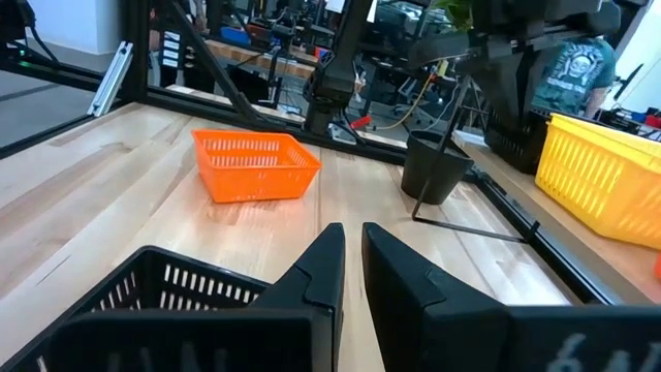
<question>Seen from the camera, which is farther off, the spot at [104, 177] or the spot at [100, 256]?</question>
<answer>The spot at [104, 177].</answer>
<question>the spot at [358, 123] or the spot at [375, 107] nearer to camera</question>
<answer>The spot at [358, 123].</answer>
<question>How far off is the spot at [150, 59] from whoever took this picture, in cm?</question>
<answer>~64.1 centimetres.</answer>
